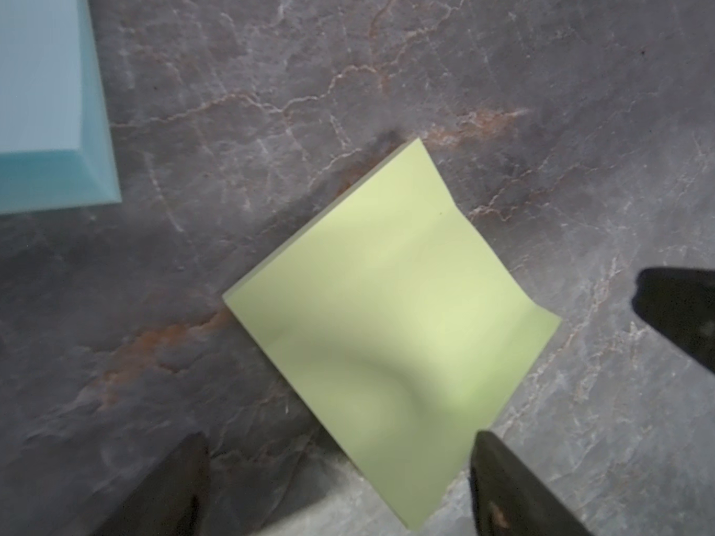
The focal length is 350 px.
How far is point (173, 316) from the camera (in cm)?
9.6
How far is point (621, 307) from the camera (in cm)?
16.7
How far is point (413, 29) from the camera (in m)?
0.127
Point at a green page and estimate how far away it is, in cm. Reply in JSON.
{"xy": [392, 317], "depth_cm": 11.2}
